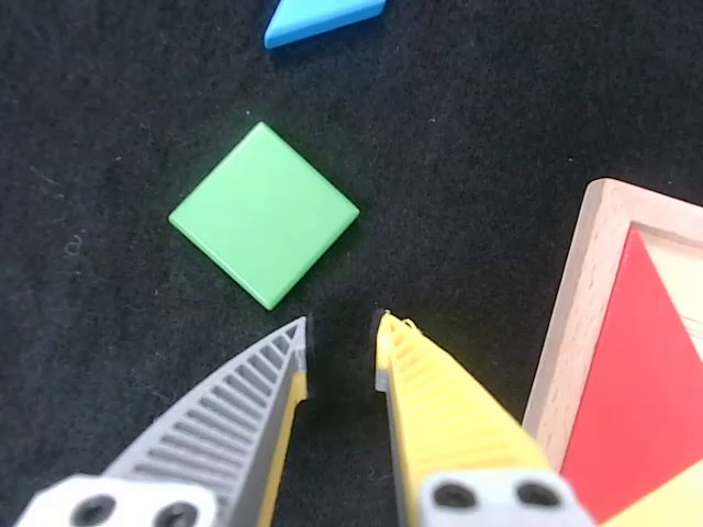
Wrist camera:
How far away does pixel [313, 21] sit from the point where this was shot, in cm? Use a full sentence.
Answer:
The distance from the camera to pixel [313, 21] is 13.2 cm.
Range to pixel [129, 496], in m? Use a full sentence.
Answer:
From where the picture was taken, pixel [129, 496] is about 0.070 m away.
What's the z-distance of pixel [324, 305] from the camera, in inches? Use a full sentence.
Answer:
The camera is separated from pixel [324, 305] by 5.4 in.
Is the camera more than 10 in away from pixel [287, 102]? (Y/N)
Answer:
N
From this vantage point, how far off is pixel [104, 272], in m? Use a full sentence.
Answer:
The distance between the lens and pixel [104, 272] is 0.131 m.
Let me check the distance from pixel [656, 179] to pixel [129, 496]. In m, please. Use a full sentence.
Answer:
The direct distance between pixel [656, 179] and pixel [129, 496] works out to 0.157 m.
